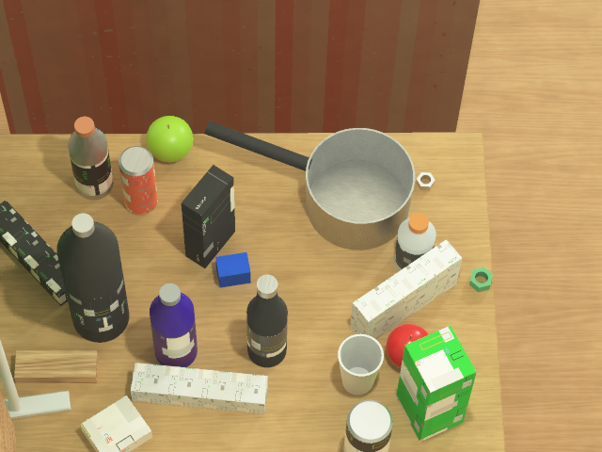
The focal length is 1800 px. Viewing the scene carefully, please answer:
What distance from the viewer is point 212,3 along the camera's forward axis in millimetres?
3047

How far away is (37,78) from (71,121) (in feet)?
0.522

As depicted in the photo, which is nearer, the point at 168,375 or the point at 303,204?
the point at 168,375

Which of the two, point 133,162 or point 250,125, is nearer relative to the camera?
point 133,162

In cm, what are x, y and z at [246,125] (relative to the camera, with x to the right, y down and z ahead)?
(-10.2, -18.9, 340.7)

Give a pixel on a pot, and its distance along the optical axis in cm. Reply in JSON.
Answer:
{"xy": [346, 183], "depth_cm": 289.1}

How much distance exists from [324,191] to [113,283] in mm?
435

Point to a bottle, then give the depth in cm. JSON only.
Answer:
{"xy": [414, 240], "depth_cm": 273.0}

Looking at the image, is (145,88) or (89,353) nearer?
(89,353)

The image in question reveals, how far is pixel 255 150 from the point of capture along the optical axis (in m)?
2.802

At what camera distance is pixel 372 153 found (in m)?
2.890

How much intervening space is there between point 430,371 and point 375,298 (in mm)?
203

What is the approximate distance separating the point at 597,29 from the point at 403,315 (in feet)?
4.048

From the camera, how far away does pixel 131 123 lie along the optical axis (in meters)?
3.394

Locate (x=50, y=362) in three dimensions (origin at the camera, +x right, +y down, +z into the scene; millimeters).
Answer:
(-378, 205, 2718)

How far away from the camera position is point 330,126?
11.204ft

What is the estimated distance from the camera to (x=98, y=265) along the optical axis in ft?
8.358

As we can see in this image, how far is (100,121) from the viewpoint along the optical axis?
3.383 metres

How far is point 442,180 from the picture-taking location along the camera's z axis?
290.1cm
